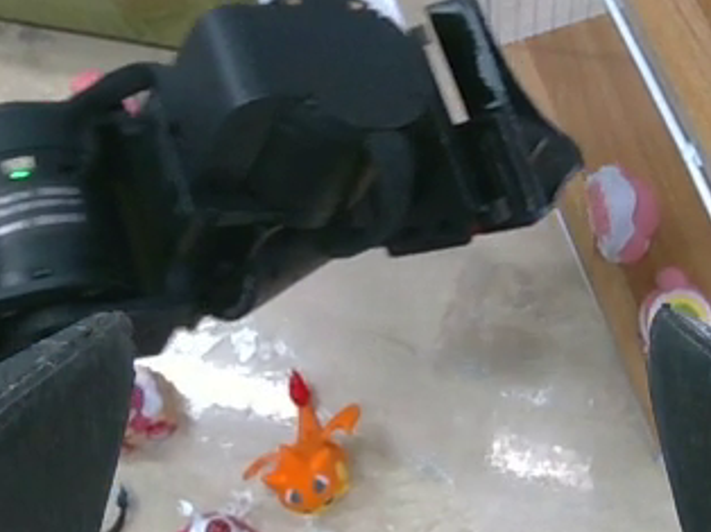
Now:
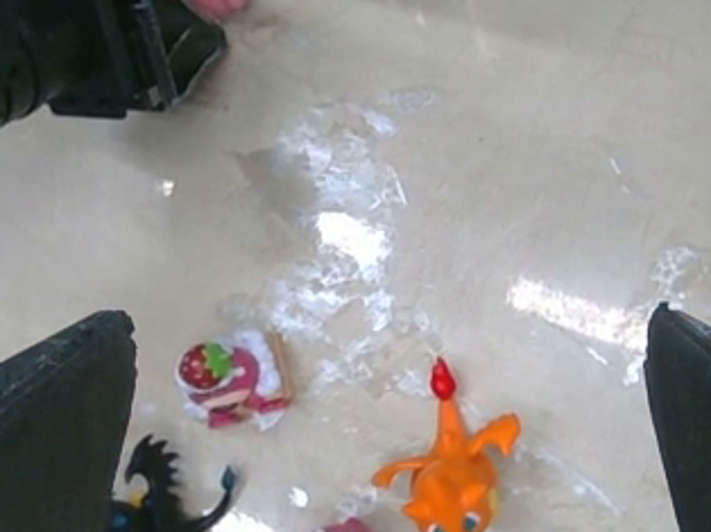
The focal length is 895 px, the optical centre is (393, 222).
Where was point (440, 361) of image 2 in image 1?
[296, 374]
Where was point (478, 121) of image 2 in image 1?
hidden
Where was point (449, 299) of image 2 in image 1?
[302, 328]
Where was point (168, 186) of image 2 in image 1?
hidden
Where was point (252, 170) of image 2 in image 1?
hidden
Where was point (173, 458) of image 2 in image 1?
hidden
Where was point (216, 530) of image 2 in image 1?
out of view
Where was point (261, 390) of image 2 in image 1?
[146, 412]
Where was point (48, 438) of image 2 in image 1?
on the gripper
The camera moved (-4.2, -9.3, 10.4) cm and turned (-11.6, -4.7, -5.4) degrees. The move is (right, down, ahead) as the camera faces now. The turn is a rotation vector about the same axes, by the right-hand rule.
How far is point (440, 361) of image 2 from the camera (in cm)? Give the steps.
Match in image 1: (296, 374)
Lens distortion: small
With the camera's turn undone = (296, 374) rotated by (11.6, 4.7, 5.4) degrees = (366, 185)
Shift in y = 185 - 361 = -176 px
Pixels from centre = 185 - 222 = -37 px
Depth = (focal length * move down - pixels from centre * move ahead) / shift = (895 * (-9.3) - (-37) * 10.4) / (-176) = (-8323.5 - (-384.8)) / (-176) = -7938.7 / (-176) = 45.1 cm
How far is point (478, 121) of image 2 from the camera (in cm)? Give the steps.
Match in image 1: hidden, so can't triangulate
Depth: about 48.6 cm
